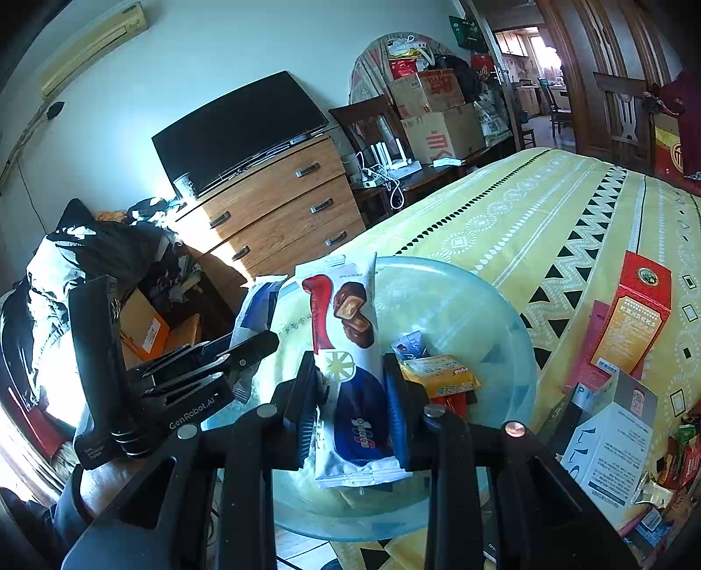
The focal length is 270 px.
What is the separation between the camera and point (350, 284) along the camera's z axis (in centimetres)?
12.1

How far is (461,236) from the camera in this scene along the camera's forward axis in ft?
1.824

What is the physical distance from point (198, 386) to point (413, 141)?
1.712 metres

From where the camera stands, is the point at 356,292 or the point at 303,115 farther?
the point at 303,115

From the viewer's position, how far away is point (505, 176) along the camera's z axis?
0.719 metres

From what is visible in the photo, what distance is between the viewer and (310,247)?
48.07 inches

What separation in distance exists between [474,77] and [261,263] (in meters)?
1.944

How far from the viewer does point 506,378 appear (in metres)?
0.282

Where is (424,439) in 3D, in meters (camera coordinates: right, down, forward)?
(0.022, 0.043, 0.068)

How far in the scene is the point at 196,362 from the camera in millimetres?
198

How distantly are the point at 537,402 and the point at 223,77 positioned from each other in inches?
70.47

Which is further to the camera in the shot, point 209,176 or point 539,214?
point 209,176

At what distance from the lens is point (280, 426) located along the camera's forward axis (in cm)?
7.2

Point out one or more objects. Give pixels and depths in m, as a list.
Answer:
- chocolate packet [346,333]: 0.112 m

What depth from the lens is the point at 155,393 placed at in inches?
4.91

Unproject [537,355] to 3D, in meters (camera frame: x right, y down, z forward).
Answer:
(0.254, 0.086, 0.292)

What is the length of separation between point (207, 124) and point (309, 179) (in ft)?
2.152

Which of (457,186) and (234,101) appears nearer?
(457,186)
